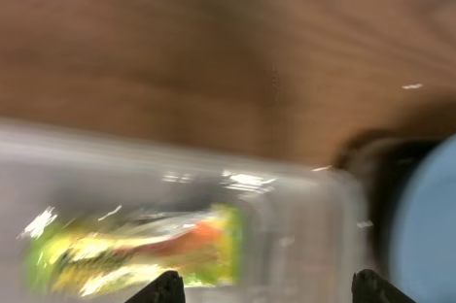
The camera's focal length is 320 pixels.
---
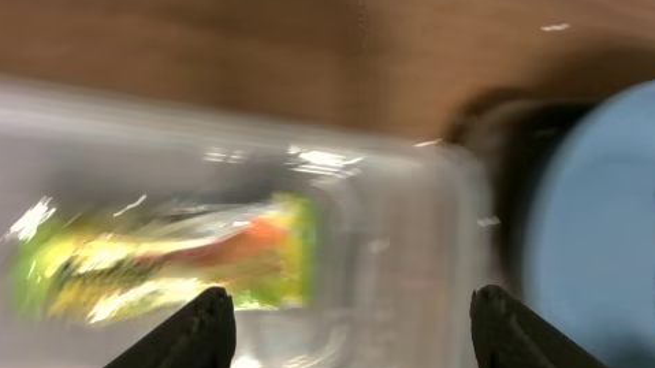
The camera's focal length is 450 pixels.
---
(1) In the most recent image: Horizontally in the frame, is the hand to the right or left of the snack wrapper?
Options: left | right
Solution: right
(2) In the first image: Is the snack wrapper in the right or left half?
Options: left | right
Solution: left
